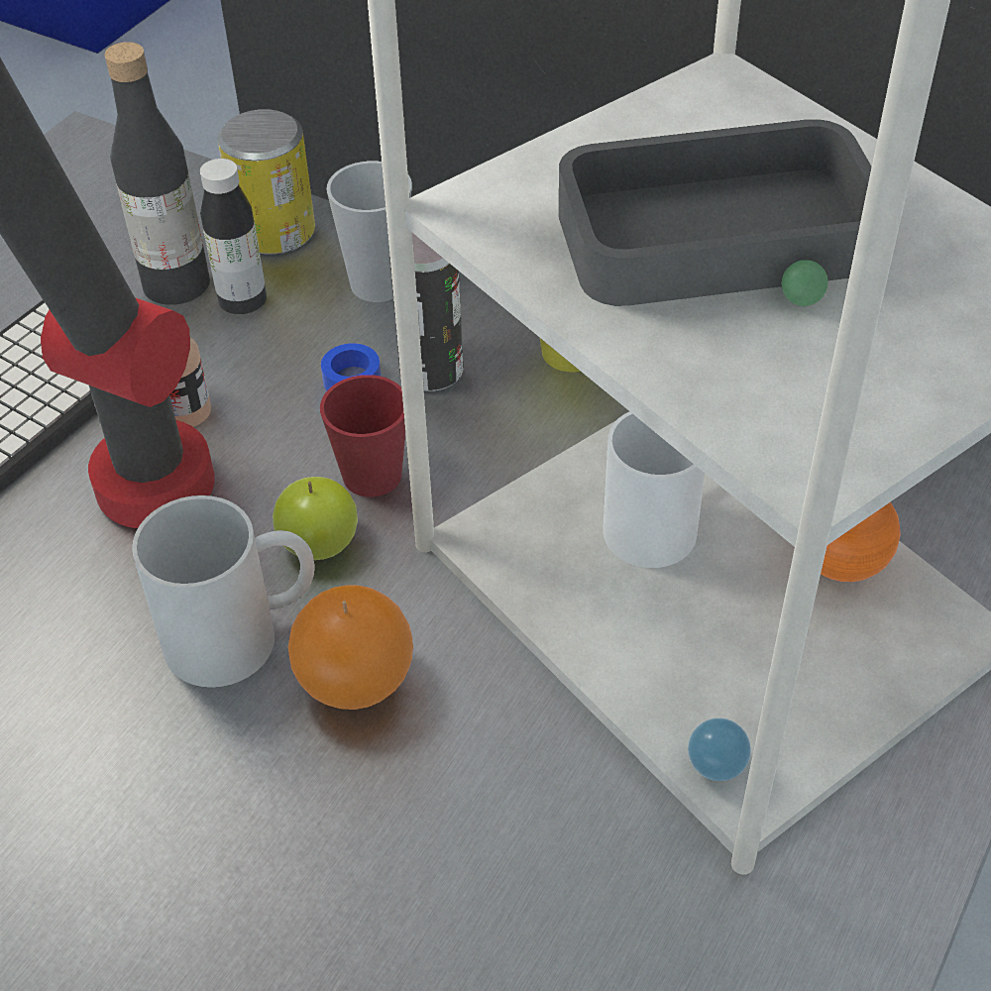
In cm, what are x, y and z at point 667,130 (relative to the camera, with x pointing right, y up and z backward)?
(10.8, 22.9, -93.7)

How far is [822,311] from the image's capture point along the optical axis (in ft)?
2.688

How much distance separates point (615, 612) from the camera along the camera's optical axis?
3.482ft

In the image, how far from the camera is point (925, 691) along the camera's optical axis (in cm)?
101.2

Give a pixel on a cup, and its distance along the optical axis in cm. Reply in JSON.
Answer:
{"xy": [366, 413], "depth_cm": 115.9}

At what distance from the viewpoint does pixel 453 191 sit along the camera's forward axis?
2.947ft

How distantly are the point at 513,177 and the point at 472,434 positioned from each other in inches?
12.97

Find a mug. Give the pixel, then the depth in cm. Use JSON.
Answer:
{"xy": [221, 608], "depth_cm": 98.2}

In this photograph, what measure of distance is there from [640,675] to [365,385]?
0.310 meters

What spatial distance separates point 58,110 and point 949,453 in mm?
2506

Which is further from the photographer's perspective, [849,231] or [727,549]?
[727,549]

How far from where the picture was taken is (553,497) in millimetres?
1136

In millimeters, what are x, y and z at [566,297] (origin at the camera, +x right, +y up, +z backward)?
(39, 110, -831)

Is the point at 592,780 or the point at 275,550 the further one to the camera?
the point at 275,550

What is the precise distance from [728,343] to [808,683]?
0.312m

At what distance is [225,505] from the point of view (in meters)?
1.008

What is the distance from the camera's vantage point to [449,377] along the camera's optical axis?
1226mm

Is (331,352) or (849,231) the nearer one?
(849,231)

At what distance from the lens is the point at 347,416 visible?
3.783 feet
